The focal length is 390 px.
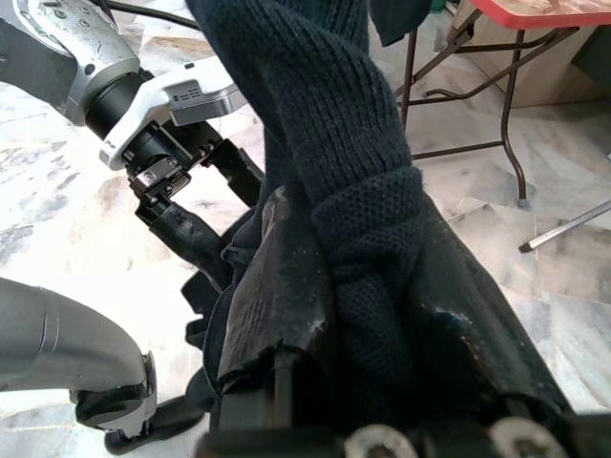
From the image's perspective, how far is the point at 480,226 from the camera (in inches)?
46.44

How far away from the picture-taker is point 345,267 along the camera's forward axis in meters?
0.06

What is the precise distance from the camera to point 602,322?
104.6 centimetres

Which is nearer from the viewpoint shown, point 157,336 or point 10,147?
point 157,336

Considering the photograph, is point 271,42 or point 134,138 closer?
point 271,42

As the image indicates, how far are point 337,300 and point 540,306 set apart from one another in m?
1.20

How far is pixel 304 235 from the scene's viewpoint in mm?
64

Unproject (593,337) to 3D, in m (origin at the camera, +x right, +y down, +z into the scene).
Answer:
(0.766, 0.303, 1.018)

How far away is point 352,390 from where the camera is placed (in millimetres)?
61

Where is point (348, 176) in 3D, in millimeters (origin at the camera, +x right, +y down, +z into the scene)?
(7, -8, 62)

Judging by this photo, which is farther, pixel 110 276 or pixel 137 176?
pixel 110 276

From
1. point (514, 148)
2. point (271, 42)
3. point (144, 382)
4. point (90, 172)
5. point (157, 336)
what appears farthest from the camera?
point (514, 148)

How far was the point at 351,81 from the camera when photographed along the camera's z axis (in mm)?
62

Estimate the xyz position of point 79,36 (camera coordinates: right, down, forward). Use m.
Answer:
(-0.131, -0.108, 0.220)

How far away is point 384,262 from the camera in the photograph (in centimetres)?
6.1

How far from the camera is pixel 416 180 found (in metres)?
0.06

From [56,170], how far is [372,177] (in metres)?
1.28

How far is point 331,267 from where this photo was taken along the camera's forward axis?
0.06m

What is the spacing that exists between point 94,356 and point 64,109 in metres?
0.28

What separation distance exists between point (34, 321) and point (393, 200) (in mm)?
386

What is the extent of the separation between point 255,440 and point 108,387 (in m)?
0.47

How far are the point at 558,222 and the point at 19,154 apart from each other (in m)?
1.68

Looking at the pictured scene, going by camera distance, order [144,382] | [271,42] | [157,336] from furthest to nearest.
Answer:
[157,336], [144,382], [271,42]
